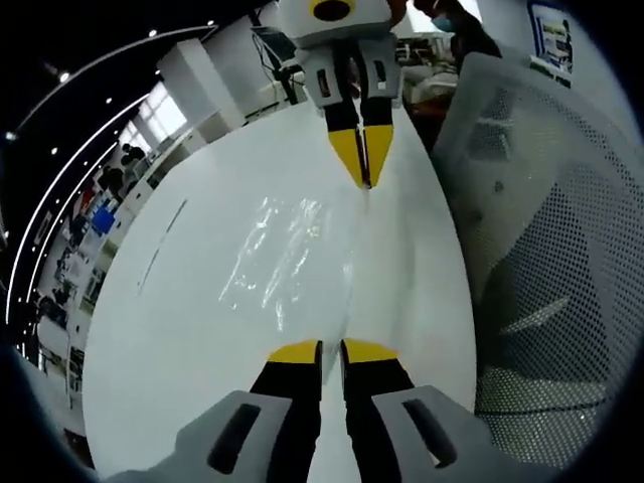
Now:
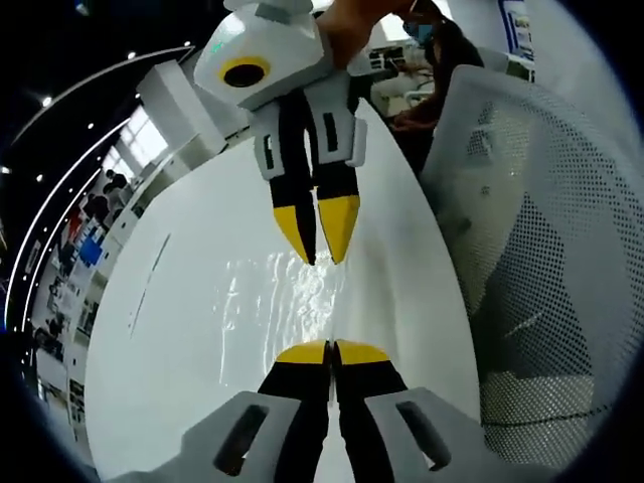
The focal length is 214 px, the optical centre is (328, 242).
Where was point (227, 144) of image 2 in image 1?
[248, 121]
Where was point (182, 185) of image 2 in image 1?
[201, 155]
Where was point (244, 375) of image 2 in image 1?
[248, 329]
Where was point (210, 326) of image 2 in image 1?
[220, 282]
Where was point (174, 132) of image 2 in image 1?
[194, 107]
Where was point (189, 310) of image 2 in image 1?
[200, 268]
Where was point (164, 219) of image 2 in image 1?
[181, 187]
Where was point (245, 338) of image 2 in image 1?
[253, 293]
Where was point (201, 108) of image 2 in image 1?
[223, 85]
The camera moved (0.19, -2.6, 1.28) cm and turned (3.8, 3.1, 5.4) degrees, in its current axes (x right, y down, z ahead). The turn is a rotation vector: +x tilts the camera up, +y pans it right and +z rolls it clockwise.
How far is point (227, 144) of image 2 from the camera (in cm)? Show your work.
Same point in image 1: (248, 121)
Lens distortion: too large to triangulate
Depth ≈ 373.6 cm
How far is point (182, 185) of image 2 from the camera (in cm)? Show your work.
Same point in image 1: (201, 155)
Lens distortion: too large to triangulate
Depth ≈ 73.7 cm
